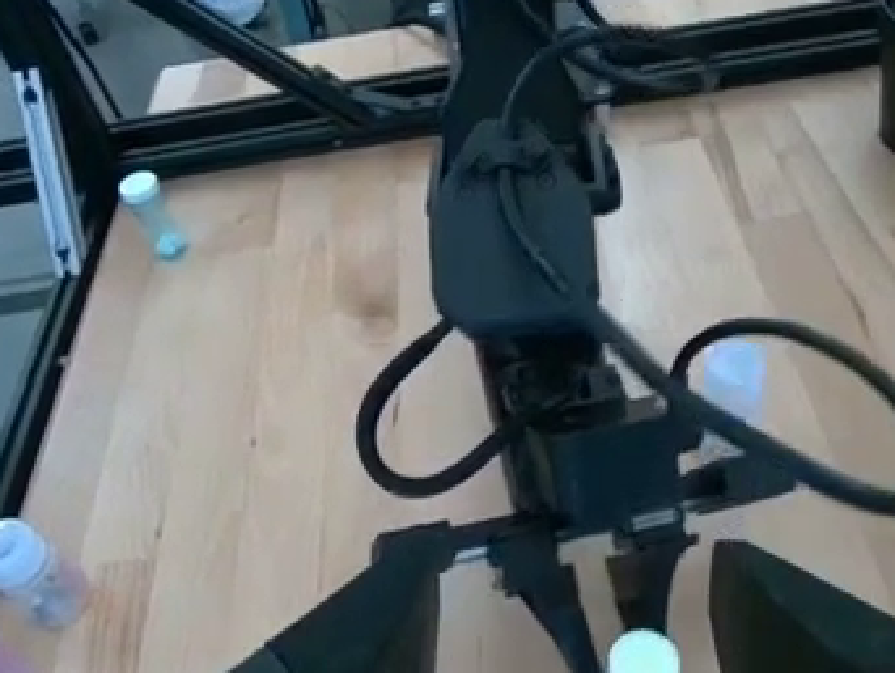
In the eye-in-hand camera, the up/down gap between the gripper's aim and the white cap at <642, 669> is 0.139 metres down.
To be level with the white bottle at <14, 559>, the gripper must still advance 0.270 metres.
Horizontally, the white cap at <642, 669> is offset from the gripper to the right.
Depth-wise, along the approach, the white cap at <642, 669> lies in front of the fingers by 0.169 metres.
In this image, the white bottle at <14, 559> sits on the gripper's left.
